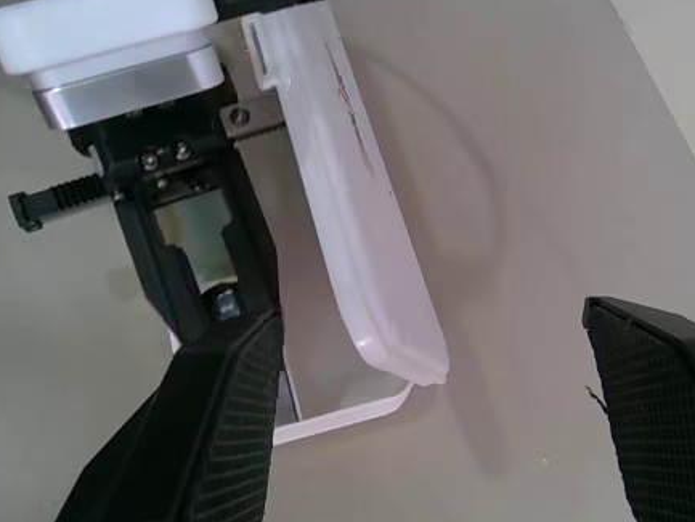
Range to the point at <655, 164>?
The depth is 33.4 centimetres.

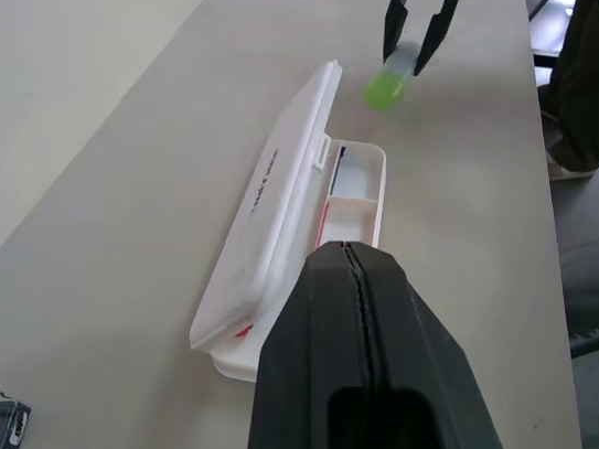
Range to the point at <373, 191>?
The depth is 33.2 centimetres.

